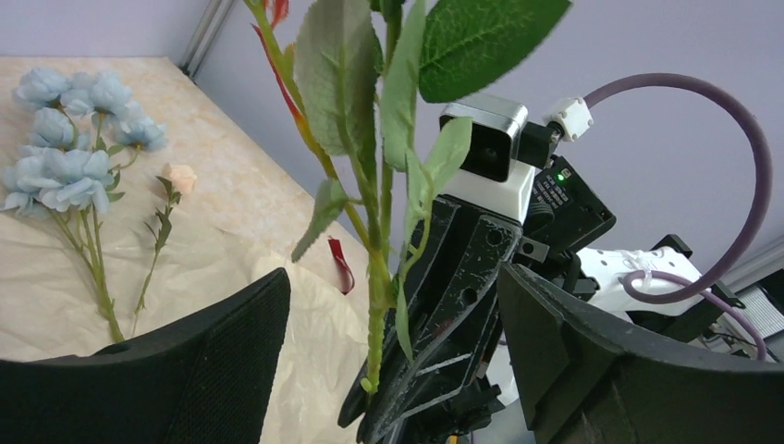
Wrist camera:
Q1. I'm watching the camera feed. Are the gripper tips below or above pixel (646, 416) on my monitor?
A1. above

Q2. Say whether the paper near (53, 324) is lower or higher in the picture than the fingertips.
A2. lower

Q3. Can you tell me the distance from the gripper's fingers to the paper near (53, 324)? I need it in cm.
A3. 38.9 centimetres

